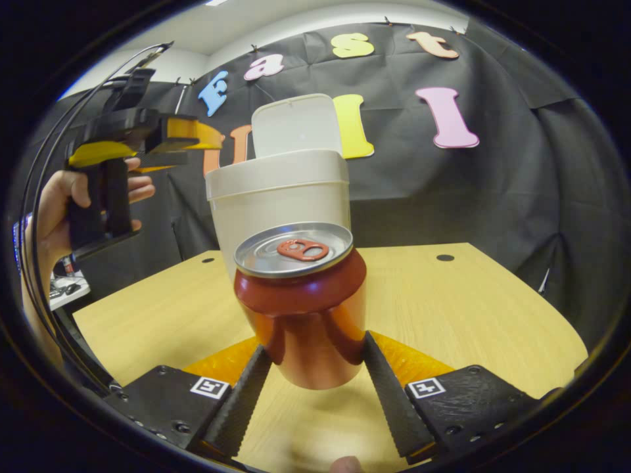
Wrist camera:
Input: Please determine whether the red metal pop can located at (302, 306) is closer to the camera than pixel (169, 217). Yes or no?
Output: yes
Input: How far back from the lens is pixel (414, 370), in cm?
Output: 7.7 centimetres
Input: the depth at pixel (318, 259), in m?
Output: 0.084 metres
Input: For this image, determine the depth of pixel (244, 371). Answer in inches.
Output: 3.3 inches
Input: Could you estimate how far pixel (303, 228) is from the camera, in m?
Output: 0.115 metres
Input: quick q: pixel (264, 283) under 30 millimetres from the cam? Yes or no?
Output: no
